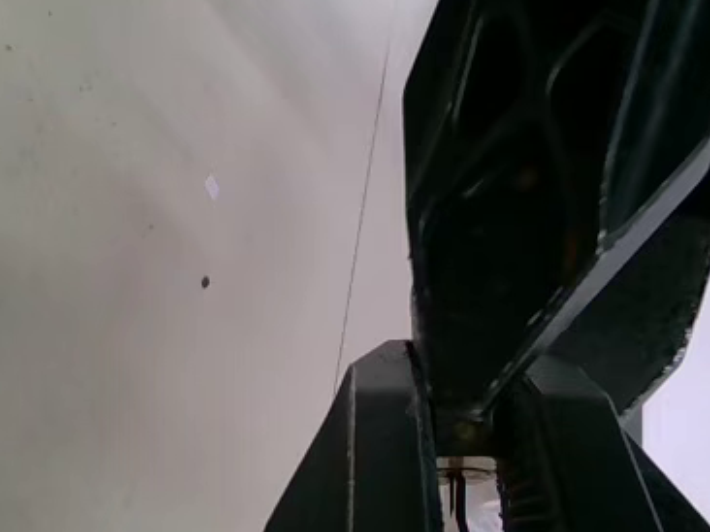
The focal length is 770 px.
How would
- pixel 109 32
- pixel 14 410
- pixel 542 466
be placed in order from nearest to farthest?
pixel 542 466 → pixel 14 410 → pixel 109 32

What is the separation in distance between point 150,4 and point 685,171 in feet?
0.538

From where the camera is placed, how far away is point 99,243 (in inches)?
6.85

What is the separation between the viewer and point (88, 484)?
164 millimetres

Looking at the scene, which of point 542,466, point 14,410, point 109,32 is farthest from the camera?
point 109,32

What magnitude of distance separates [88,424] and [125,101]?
7.9 cm

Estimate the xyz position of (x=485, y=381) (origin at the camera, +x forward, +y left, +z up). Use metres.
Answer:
(0.076, -0.013, -0.012)

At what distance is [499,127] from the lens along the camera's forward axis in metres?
0.079

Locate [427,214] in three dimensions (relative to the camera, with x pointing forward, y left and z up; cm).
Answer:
(7.9, -0.7, 0.5)

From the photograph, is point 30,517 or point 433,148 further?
point 30,517

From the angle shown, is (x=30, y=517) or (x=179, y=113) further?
(x=179, y=113)

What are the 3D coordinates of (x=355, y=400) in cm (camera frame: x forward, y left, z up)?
(7.8, 0.0, -1.4)

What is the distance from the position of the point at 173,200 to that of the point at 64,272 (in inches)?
1.96

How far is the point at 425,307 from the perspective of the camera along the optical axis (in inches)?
3.11

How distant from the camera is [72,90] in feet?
0.555

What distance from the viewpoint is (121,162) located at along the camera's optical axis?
0.605ft

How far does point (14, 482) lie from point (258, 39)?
17.4 cm

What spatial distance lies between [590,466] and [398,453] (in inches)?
0.67

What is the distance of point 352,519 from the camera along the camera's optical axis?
6.3 cm

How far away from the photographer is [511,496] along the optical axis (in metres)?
0.076

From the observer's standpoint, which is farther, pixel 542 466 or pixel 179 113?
pixel 179 113

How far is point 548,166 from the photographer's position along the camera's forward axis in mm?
77

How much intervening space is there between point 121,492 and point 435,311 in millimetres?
125
